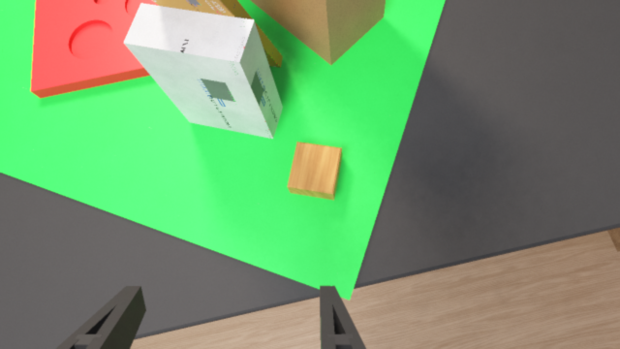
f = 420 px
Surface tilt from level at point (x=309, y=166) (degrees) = 0
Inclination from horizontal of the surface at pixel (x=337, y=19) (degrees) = 90
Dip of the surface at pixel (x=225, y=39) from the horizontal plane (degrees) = 0
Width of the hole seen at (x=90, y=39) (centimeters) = 5.4
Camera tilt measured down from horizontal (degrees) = 70
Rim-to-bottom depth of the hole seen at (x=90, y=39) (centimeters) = 0.6
